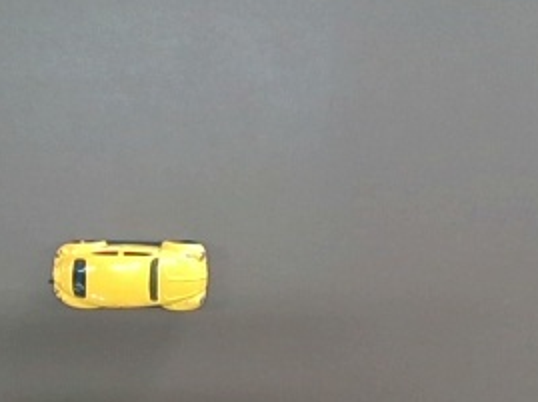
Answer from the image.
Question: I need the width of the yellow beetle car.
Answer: 0.044 metres

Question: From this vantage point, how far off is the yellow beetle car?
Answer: 0.523 metres

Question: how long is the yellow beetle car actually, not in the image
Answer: 0.106 metres

